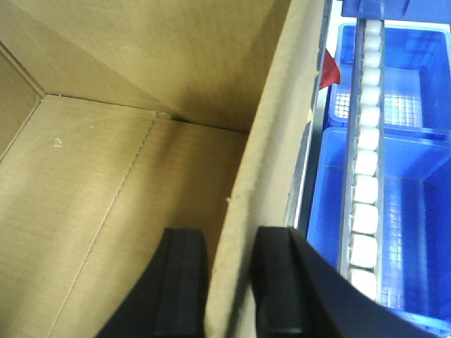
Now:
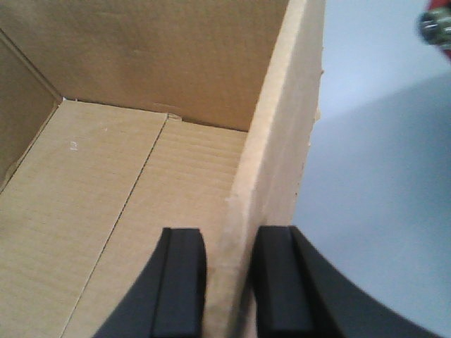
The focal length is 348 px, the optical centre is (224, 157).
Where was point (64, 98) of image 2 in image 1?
[47, 93]
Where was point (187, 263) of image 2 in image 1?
on the gripper
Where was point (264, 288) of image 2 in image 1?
on the gripper
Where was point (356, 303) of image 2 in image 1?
on the gripper
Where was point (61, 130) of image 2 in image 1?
[44, 128]
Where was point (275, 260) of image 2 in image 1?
on the gripper
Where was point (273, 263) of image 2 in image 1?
on the gripper
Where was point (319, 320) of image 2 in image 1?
on the gripper
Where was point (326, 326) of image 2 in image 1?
on the gripper
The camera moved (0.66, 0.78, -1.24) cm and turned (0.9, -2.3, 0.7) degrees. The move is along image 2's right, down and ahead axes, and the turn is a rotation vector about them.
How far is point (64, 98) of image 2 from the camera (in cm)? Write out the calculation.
Match in image 1: (47, 93)
Lens distortion: small
Without the rotation = (47, 93) rotated by (-0.9, 2.3, -0.7) degrees = (64, 102)
Shift in y = 102 - 98 = 4 px, too small to triangulate
Depth by eye ≈ 40.7 cm
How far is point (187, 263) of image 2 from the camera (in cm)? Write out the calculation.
Match in image 1: it moves with the camera, so can't triangulate
Depth by eye ≈ 8.7 cm
